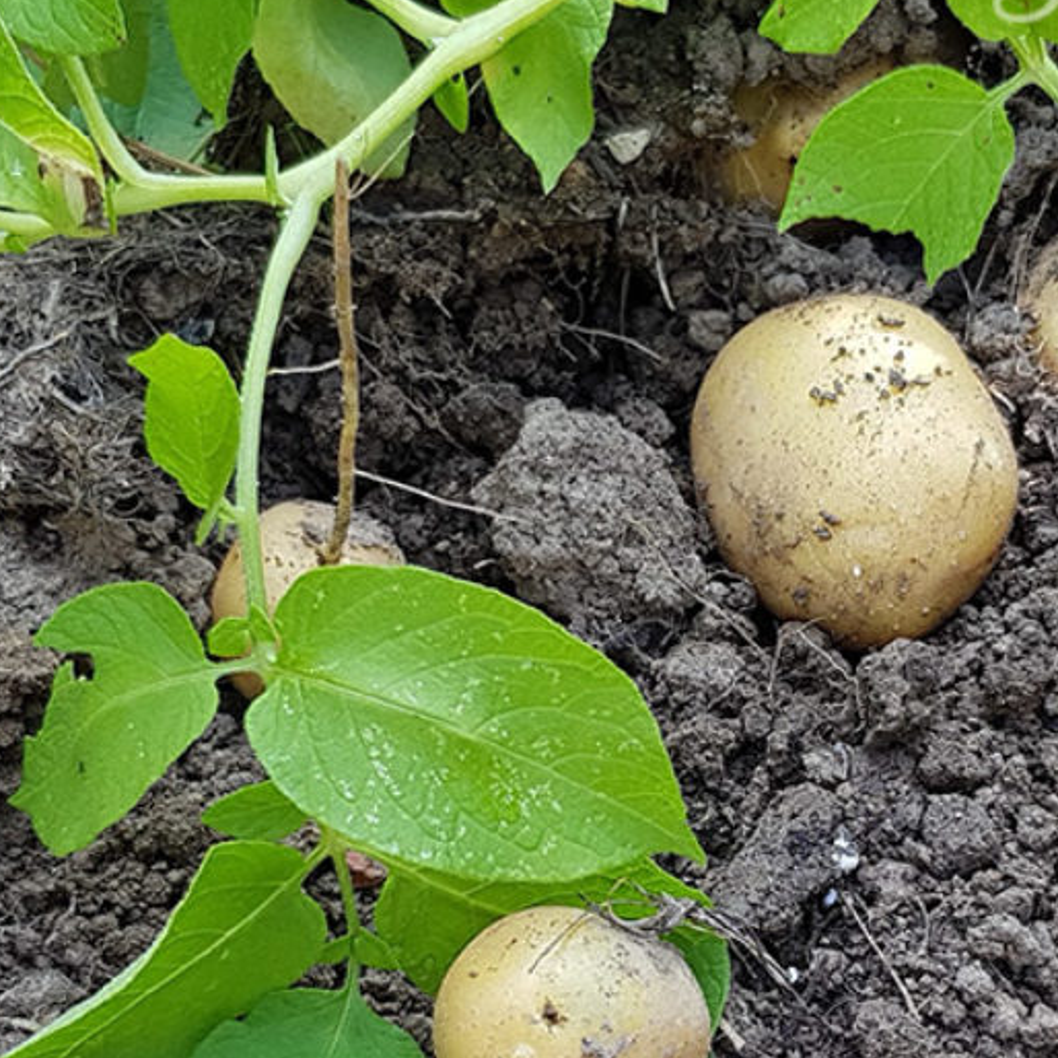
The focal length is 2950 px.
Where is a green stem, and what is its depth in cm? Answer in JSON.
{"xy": [256, 375], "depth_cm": 59.1}
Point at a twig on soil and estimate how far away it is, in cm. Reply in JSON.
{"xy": [350, 375], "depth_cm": 58.9}
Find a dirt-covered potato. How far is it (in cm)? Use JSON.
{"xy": [855, 468], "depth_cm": 66.5}
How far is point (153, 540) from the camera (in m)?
0.697
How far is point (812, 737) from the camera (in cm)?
66.1
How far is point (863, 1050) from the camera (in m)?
0.610
